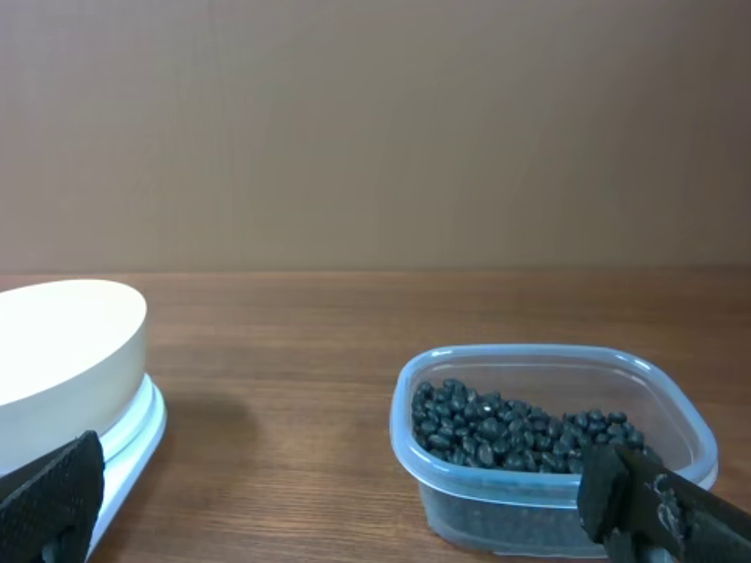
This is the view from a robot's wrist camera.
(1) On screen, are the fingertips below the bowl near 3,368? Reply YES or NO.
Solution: YES
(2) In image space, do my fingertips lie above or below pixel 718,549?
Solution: Above
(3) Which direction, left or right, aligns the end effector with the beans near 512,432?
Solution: Right
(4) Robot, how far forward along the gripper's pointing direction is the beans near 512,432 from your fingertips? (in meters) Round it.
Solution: 0.15 m
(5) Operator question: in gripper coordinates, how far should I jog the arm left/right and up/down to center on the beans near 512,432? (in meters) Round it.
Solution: Right 0.09 m and down 0.13 m
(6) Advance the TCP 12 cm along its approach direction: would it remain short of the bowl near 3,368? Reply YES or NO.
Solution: YES
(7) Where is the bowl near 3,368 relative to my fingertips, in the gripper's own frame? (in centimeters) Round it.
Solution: Left 26 cm, down 14 cm and forward 23 cm
